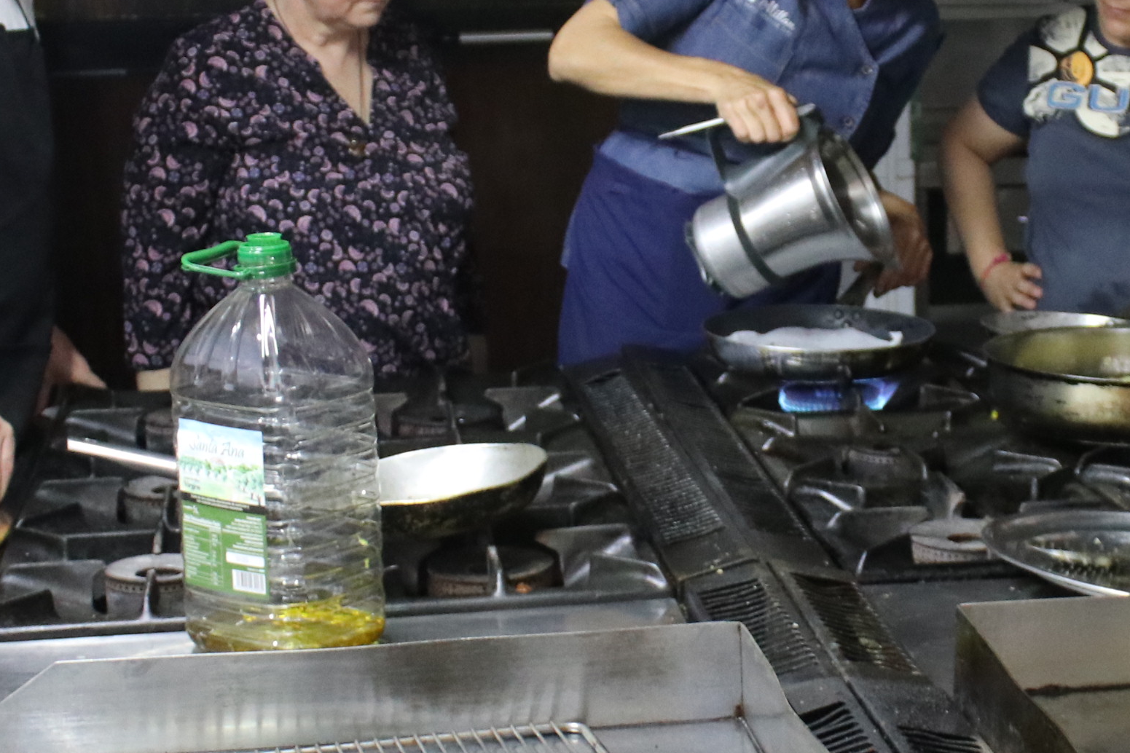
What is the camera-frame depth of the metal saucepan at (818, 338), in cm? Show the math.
Opposite edges: (706, 338), (931, 338)
Real size parallel to the image plane ~ 27.7 cm
Size in pixels = 931 - 706 = 225 px
Focal length ~ 2210 px
Depth = focal length * real size / size in pixels = 2210 * 27.7 / 225 = 272.1 cm
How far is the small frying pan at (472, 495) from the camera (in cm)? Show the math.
Opposite edges: (378, 500), (541, 478)
Real size parallel to the image plane ~ 15.7 cm
Size in pixels = sqrt((541 - 378)**2 + (500 - 478)**2) = 164 px
Depth = focal length * real size / size in pixels = 2210 * 15.7 / 164 = 211.6 cm
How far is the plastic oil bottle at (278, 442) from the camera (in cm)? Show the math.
Opposite edges: (264, 234), (288, 650)
Real size parallel to the image plane ~ 33.4 cm
Size in pixels = sqrt((288 - 264)**2 + (650 - 234)**2) = 417 px
Depth = focal length * real size / size in pixels = 2210 * 33.4 / 417 = 177.0 cm
